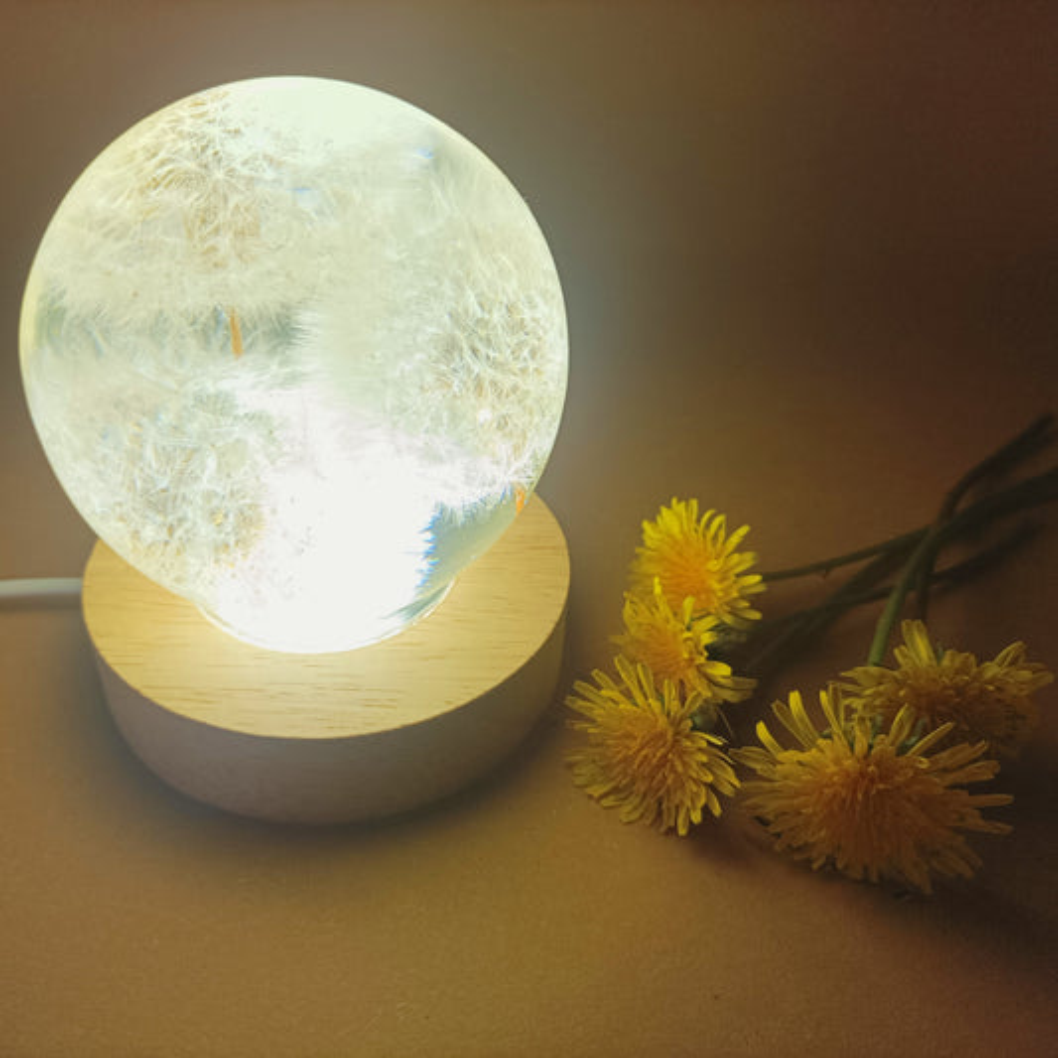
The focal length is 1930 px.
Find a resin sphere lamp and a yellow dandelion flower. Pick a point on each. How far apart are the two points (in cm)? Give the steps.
Resin sphere lamp: at (306, 447), depth ≈ 27.5 cm
Yellow dandelion flower: at (870, 794), depth ≈ 28.3 cm
Gap in the image plane ≈ 9.6 cm
Depth gap = 28.3 - 27.5 = 0.8 cm
Straight-line distance = √(gap in the image plane² + depth gap²) = √(9.6² + 0.8²) = 9.6 cm
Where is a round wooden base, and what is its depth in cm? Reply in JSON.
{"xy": [338, 699], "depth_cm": 31.0}
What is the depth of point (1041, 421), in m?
0.399
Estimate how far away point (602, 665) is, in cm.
34.6
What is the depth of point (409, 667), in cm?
31.7
